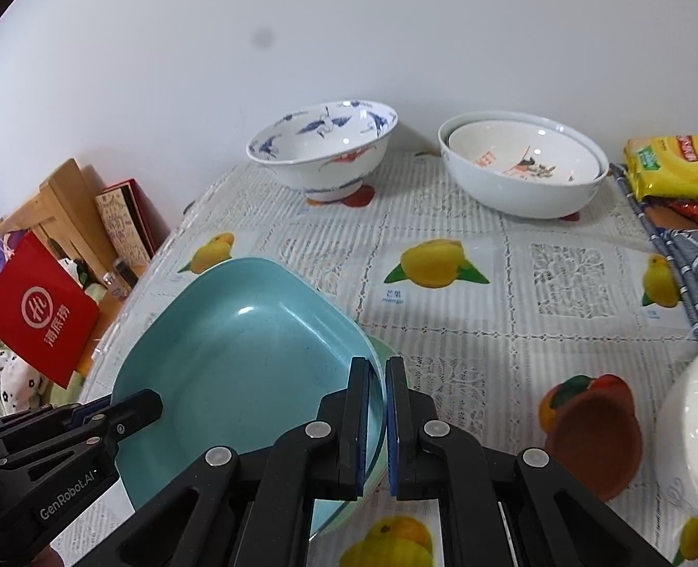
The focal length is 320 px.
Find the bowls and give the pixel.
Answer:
(324, 150)

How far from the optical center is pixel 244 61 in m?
0.379

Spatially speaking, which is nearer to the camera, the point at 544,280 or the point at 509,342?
the point at 509,342

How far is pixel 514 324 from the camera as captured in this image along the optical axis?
220 mm

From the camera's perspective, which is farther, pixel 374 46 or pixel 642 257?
pixel 374 46

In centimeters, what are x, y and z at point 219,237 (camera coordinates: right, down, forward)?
(-15.8, -5.6, 36.5)

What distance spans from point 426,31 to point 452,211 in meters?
0.246

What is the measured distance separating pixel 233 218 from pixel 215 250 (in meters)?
0.060

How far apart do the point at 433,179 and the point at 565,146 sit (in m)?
0.179

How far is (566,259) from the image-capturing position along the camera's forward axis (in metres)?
0.243

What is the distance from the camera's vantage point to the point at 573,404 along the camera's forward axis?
14.5 centimetres

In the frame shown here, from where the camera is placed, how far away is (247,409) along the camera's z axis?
151 millimetres

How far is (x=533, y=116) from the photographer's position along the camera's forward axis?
0.326m

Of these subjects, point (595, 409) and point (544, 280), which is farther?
point (544, 280)

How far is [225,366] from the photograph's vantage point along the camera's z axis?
0.166 metres

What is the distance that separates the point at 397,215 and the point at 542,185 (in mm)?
153

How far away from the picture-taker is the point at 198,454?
5.65 inches

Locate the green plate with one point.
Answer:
[382,353]

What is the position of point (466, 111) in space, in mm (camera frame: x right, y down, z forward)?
(156, -237, 372)
